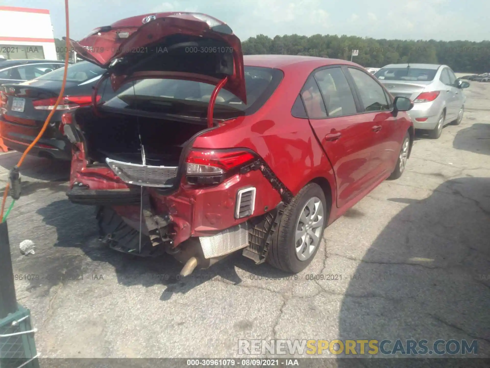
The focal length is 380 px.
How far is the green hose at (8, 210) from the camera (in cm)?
180.8
